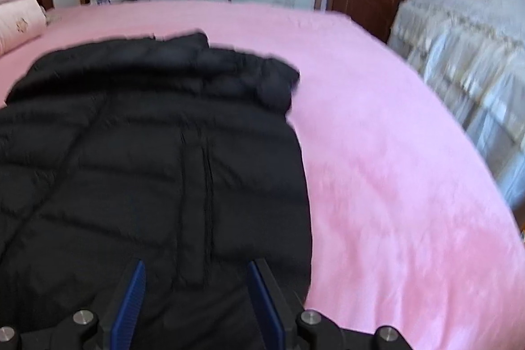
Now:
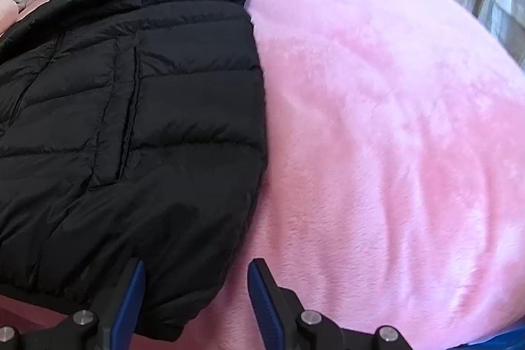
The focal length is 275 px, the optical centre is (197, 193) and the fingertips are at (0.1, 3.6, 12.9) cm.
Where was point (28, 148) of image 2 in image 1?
[99, 225]
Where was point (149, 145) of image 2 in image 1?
[227, 260]
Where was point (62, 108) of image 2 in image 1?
[131, 190]
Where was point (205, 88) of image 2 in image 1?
[270, 216]
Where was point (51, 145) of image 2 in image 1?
[127, 232]
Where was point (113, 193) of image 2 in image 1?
[205, 300]
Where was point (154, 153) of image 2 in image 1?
[233, 269]
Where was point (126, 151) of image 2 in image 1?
[208, 261]
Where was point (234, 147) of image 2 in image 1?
[293, 275]
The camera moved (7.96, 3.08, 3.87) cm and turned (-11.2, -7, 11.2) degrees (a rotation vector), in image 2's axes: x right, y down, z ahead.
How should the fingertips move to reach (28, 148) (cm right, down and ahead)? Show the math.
Same point in image 1: (99, 225)
Lens distortion: too large to triangulate
Depth ≈ 17.9 cm
Right of the camera ≈ -12.9 cm
Down from the camera ≈ -3.5 cm
From the fingertips = (right, down, depth) - fingertips = (-12.9, -3.5, 17.9) - (0.1, 3.6, 12.9) = (-13.0, -7.1, 5.0) cm
Is that point where the fingertips would close? no
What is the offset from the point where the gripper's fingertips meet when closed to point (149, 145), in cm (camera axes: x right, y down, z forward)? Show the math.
Same point in image 1: (227, 260)
Lens distortion: small
With the camera's turn undone = (227, 260) rotated by (11.2, 7, -11.2) degrees = (268, 196)
Disparity in x = 268 - 149 = 119 px
Pixels from centre = 268 - 197 = 71 px
Depth = (focal length * move right - pixels from centre * move ahead) / disparity = (275 * 7.96 - 71 * 3.87) / 119 = (2189 - 274.77) / 119 = 1914.23 / 119 = 16.1 cm
Right of the camera = (x - centre x) * depth / focal length = (149 - 197) * 16.1 / 275 = -2.8 cm
Down from the camera = (y - centre y) * depth / focal length = (145 - 193) * 16.1 / 275 = -2.8 cm
From the fingertips = (right, down, depth) - fingertips = (-2.8, -2.8, 16.1) - (0.1, 3.6, 12.9) = (-2.9, -6.4, 3.2) cm
Is that point where the fingertips would close? no
